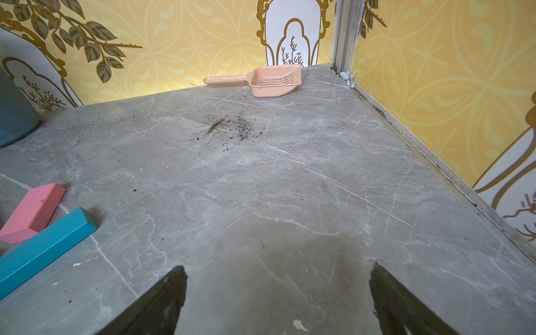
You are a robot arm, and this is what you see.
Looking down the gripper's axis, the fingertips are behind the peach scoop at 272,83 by 34 centimetres.
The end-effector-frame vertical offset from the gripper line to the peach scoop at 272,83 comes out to 6 centimetres up.
